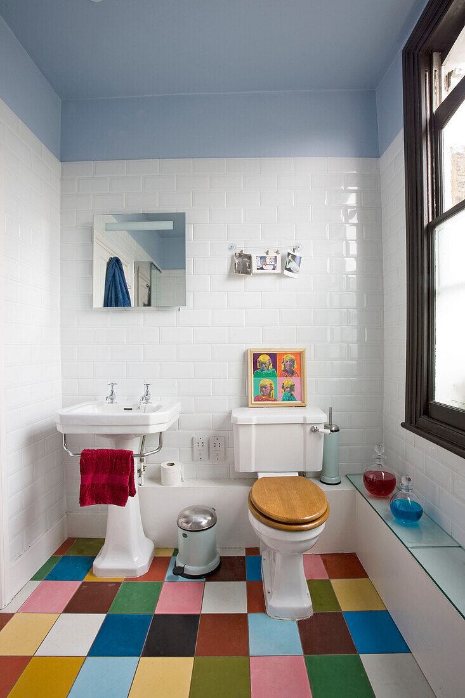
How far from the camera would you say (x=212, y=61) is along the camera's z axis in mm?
2055

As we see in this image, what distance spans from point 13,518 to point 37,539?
265 mm

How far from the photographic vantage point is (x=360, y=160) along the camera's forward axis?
90.1 inches

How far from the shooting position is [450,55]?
1677mm

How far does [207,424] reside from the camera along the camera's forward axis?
231 cm

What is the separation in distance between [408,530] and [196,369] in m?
1.37

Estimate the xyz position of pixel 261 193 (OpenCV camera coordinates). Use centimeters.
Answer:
(17, -95, 229)

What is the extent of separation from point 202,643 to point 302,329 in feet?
5.32

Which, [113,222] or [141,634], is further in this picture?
[113,222]

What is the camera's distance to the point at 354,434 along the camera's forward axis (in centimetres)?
231

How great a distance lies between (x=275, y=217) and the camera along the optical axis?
229 centimetres

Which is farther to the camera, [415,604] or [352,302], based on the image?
[352,302]

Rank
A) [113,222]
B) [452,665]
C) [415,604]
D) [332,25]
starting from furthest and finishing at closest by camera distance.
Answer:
[113,222] → [332,25] → [415,604] → [452,665]

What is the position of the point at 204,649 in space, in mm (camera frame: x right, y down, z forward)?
(-109, 1177, 1468)

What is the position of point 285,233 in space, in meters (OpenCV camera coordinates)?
(0.32, -0.71, 2.29)

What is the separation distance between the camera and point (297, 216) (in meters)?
2.29

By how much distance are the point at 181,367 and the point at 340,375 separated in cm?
98

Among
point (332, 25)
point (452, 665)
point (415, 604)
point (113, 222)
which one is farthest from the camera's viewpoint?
point (113, 222)

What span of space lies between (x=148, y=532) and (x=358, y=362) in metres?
1.61

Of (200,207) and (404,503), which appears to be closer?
(404,503)

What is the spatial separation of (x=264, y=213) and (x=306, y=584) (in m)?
2.02

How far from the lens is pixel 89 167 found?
2.31 metres

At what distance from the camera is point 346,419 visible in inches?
90.7
